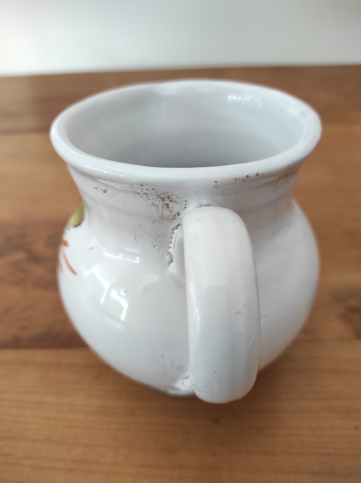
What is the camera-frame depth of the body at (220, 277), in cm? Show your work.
Edges: (57, 278), (317, 278)
Actual size parallel to the image plane ≈ 11.3 cm
Size in the image = 317 - 57 = 260 px
Focal length ≈ 350 px
Depth = focal length * actual size / size in the image = 350 * 11.3 / 260 = 15.2 cm
